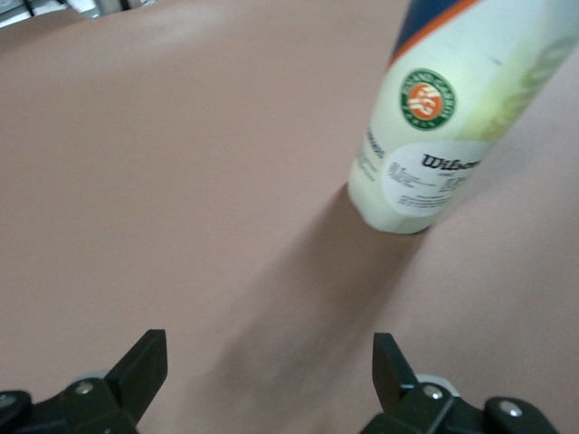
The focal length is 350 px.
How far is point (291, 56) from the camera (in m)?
0.37
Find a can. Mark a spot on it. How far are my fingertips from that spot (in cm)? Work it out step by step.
Where the fingertips would meet: at (270, 353), depth ≈ 16.4 cm
Can: at (434, 136), depth ≈ 17.5 cm
Forward = object depth - fingertip depth = 17.5 - 16.4 = 1.1 cm
Right of the fingertips ≈ 8.2 cm
Down from the fingertips ≈ -10.5 cm
Straight-line distance = √(forward² + right² + down²) = √(1.1² + 8.2² + (-10.5)²) = 13.4 cm
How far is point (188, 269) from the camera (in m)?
0.24
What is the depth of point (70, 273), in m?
0.23
